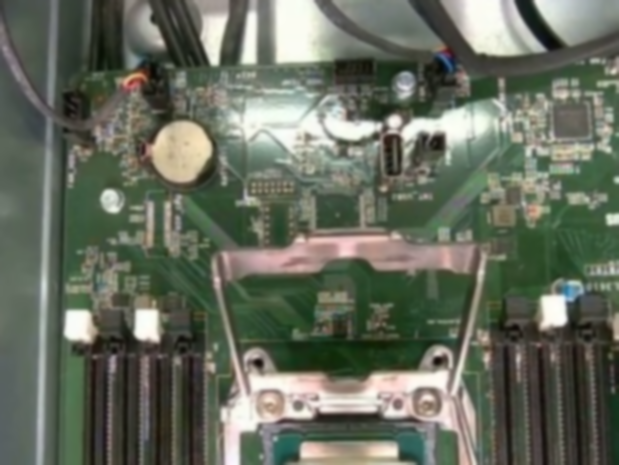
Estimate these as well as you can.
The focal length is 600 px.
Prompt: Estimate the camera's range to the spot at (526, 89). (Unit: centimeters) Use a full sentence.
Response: The camera sees the spot at (526, 89) at a depth of 19.4 cm.

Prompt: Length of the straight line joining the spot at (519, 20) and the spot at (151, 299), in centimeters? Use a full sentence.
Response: The distance of the spot at (519, 20) from the spot at (151, 299) is about 15.6 cm.

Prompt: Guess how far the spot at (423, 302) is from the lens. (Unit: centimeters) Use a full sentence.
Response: The distance between the lens and the spot at (423, 302) is 18.5 cm.

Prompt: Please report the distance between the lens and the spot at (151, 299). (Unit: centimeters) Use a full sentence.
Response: From where the picture was taken, the spot at (151, 299) is about 18.9 cm away.

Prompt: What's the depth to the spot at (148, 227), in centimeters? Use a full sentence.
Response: Relative to the camera, the spot at (148, 227) sits at a depth of 19.3 cm.

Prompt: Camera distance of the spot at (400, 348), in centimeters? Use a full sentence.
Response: In camera coordinates, the spot at (400, 348) has a depth of 18.3 cm.

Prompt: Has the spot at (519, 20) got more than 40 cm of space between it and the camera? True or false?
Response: false

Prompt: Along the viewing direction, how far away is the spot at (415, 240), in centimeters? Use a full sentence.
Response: The distance from the camera to the spot at (415, 240) is 18.9 cm.

